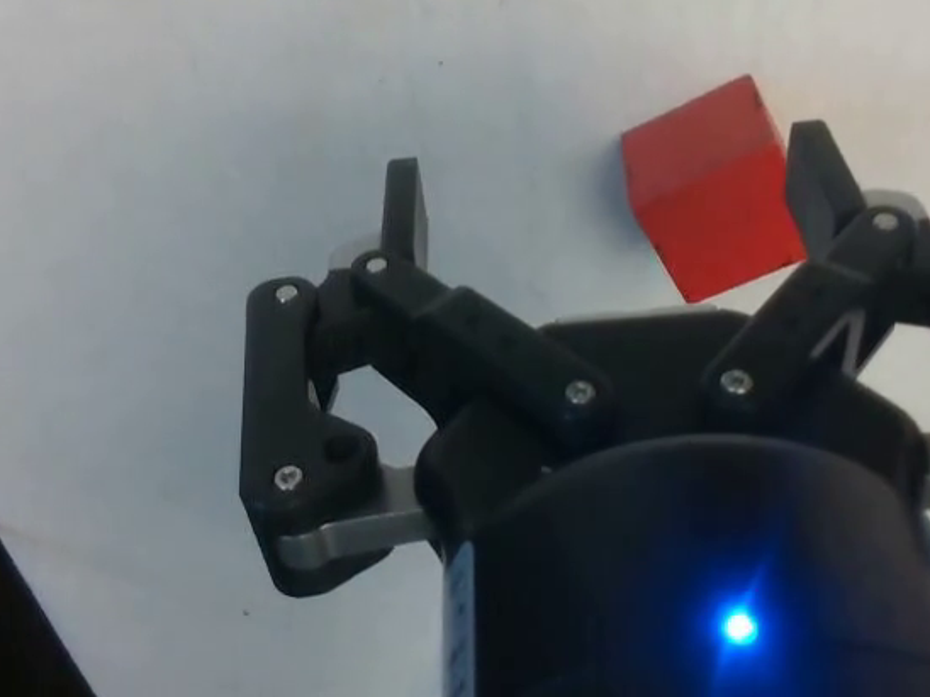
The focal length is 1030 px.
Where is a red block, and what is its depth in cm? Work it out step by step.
Pixel: (701, 161)
Edge pixels: (676, 109), (756, 276)
Span in pixels = √((756 − 676)² + (276 − 109)²) = 185 px
True span ≈ 6.5 cm
Depth = focal length × true span / span in pixels = 1030 × 6.5 / 185 = 36.2 cm
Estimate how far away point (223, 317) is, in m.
0.45
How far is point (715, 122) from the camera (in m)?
0.35
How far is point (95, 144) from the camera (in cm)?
39.8
